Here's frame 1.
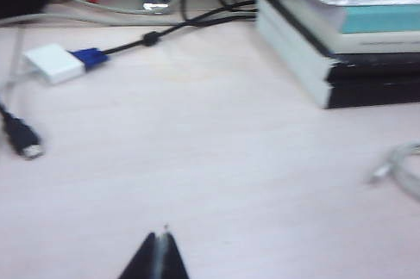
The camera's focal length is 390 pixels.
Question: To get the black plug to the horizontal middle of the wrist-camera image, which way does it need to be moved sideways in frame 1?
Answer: Right.

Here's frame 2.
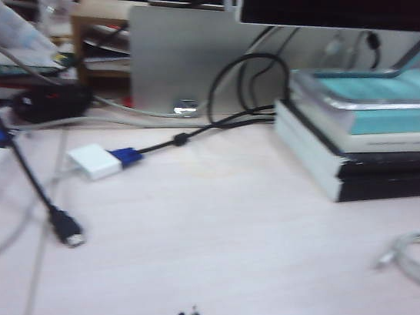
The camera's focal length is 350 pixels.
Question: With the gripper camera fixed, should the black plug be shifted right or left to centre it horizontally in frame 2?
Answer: Right.

